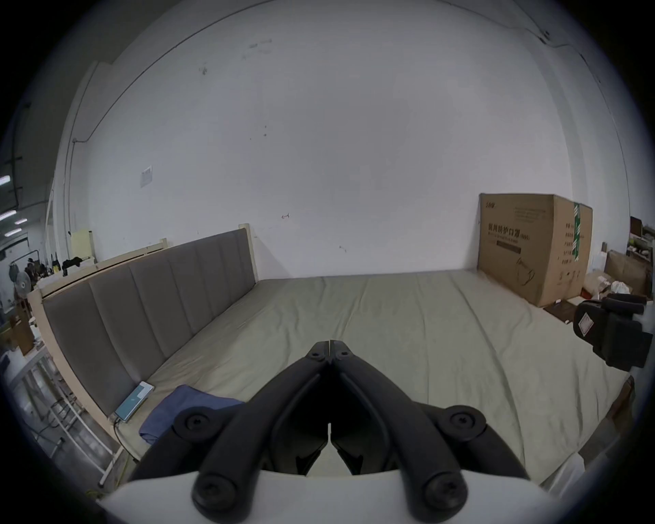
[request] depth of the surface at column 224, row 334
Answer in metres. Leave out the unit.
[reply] 0.648
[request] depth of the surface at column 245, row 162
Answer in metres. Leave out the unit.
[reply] 1.076
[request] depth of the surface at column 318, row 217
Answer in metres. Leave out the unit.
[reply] 1.133
